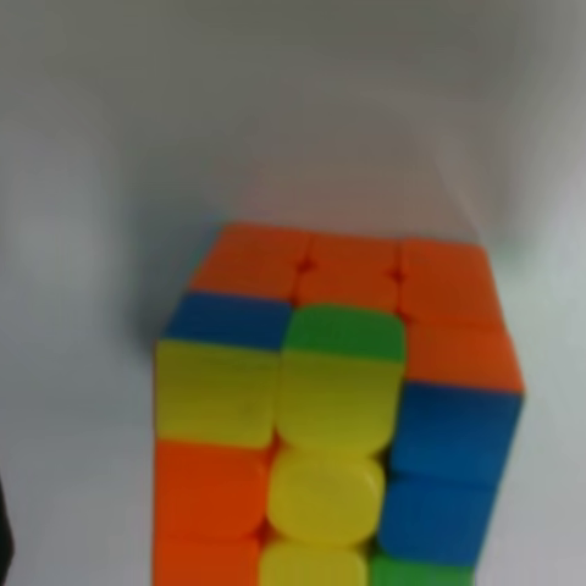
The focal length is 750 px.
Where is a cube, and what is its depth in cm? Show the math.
Position in the image: (326, 497)
Edges: (270, 493), (381, 506)
Size in pixels = sqrt((381 - 270)**2 + (506 - 493)**2) = 112 px
True size ~ 2.0 cm
Depth = focal length * true size / size in pixels = 750 * 2.0 / 112 = 13.4 cm
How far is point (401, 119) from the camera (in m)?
0.160
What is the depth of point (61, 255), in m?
0.176
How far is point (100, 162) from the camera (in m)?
0.166
